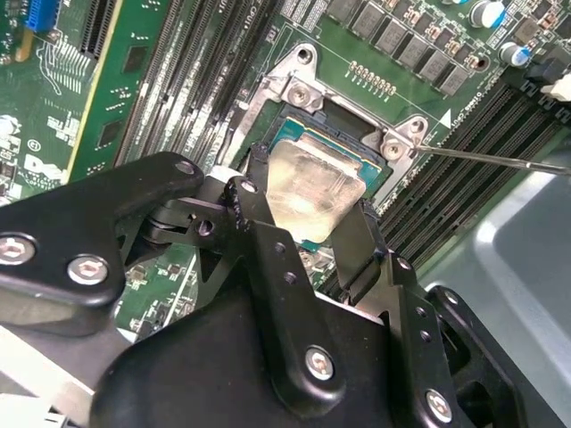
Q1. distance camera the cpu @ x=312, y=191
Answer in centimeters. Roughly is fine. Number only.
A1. 15

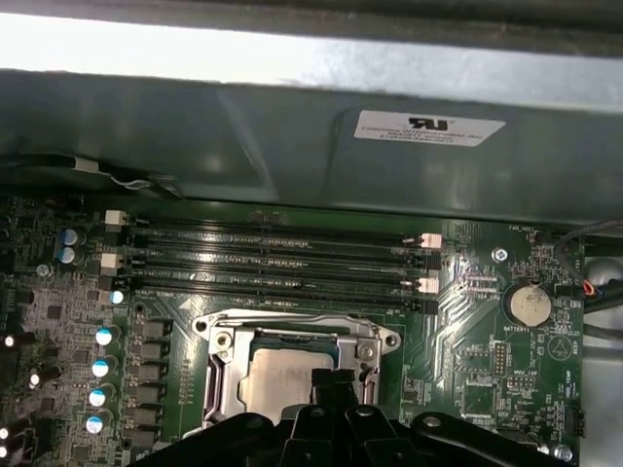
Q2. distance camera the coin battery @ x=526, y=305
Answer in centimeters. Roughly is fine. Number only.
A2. 19

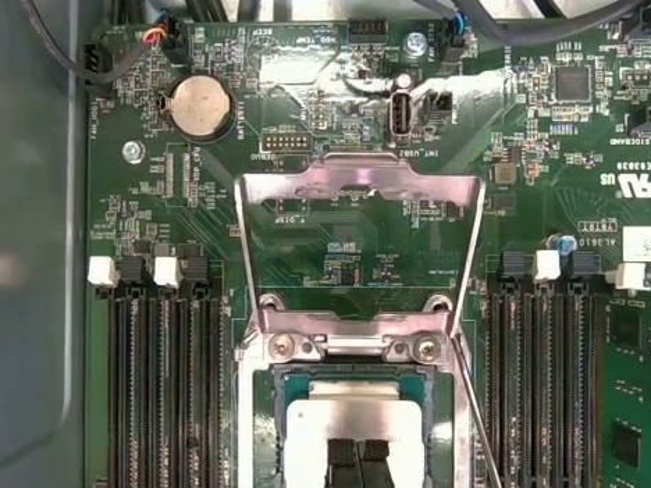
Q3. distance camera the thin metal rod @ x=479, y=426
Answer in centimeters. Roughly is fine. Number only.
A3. 18

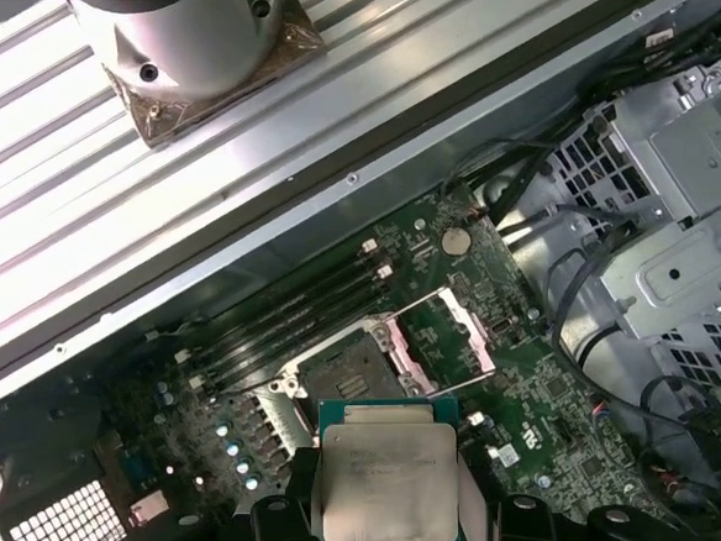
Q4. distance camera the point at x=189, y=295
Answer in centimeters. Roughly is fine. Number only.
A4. 27

